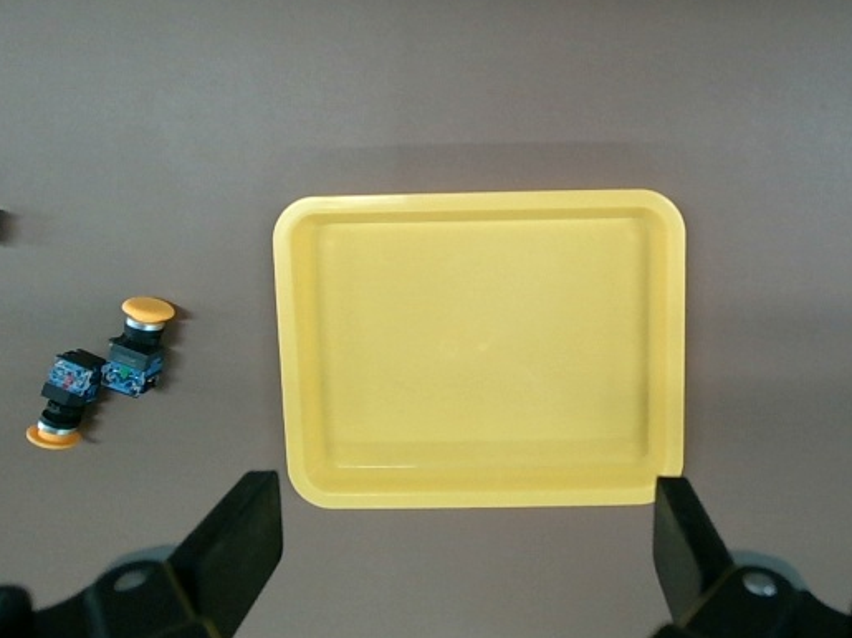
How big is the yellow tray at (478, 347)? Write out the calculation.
True span ≈ 33.2 cm
Opposite edges: (279, 352), (683, 347)
Apparent span = sqrt((683 - 279)^2 + (352 - 347)^2) = 404 px
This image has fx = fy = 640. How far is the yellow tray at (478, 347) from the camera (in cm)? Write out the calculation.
Distance from the camera = focal length * true span / apparent span = 640 * 33.2 / 404 = 52.6 cm
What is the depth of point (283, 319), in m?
0.52
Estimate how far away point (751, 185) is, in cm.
53.6
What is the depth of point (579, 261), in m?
0.54
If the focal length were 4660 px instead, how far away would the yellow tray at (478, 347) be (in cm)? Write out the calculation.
Distance from the camera = focal length * true span / apparent span = 4660 * 33.2 / 404 = 383.0 cm
